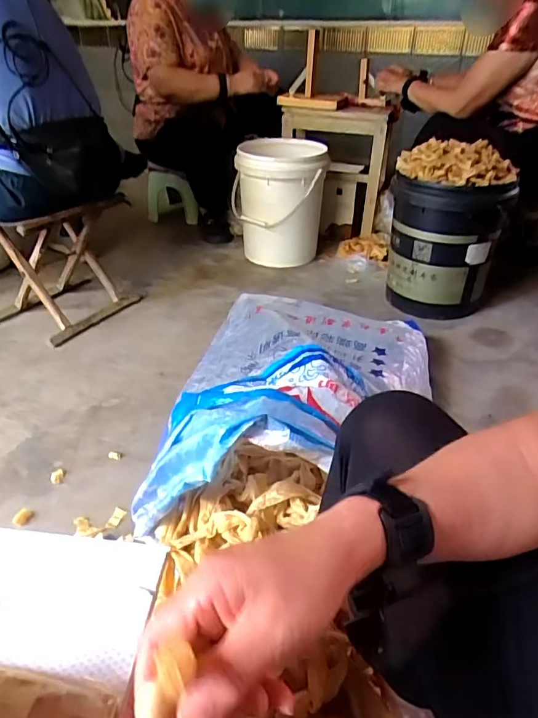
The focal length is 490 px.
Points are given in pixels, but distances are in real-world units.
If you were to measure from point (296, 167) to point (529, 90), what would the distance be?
68.7cm

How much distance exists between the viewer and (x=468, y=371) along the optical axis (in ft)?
3.782

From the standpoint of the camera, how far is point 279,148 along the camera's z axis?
5.236ft

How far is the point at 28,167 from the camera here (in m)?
1.063

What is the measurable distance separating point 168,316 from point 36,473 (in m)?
0.591

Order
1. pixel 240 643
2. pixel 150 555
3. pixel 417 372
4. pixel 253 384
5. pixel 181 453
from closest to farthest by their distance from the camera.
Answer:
pixel 240 643 → pixel 150 555 → pixel 181 453 → pixel 253 384 → pixel 417 372

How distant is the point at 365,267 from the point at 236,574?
148.9 cm

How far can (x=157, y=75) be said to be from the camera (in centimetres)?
142.8

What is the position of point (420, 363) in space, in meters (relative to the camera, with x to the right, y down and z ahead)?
(0.323, 0.010, 1.042)

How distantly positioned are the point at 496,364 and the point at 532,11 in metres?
0.905

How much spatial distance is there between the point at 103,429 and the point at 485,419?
0.807 metres

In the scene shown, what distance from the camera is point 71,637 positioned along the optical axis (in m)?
0.304

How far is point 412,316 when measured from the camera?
1.398 meters

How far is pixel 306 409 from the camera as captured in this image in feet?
2.228

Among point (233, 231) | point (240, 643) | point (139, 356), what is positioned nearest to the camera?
point (240, 643)

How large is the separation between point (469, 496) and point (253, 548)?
146mm

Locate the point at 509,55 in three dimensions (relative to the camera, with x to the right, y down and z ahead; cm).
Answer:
(63.6, -80.1, 129.2)

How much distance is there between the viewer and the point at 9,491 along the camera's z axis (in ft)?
2.866

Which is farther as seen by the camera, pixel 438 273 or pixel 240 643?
pixel 438 273

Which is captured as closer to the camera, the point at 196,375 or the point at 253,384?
the point at 253,384

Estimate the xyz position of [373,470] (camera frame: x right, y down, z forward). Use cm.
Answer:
(9.3, 9.8, 43.2)

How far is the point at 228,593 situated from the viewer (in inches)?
9.13

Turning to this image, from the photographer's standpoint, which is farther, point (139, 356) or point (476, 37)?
point (476, 37)
